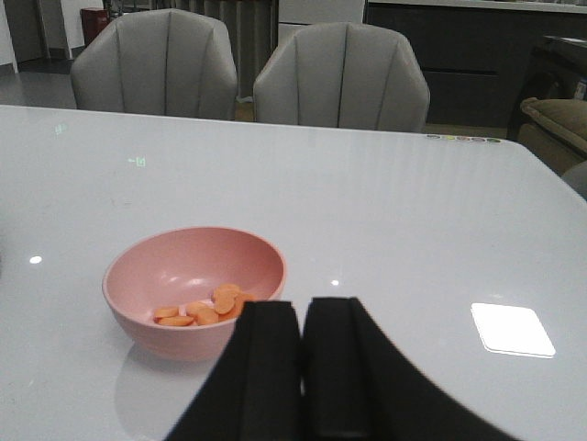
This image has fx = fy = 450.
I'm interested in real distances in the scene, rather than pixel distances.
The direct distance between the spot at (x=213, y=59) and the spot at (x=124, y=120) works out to 513 mm.
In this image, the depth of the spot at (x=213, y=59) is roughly 1312 mm.
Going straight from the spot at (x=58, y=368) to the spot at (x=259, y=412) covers 310 mm.
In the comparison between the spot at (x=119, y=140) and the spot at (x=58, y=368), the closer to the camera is the spot at (x=58, y=368).
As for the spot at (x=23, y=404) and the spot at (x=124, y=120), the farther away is the spot at (x=124, y=120).
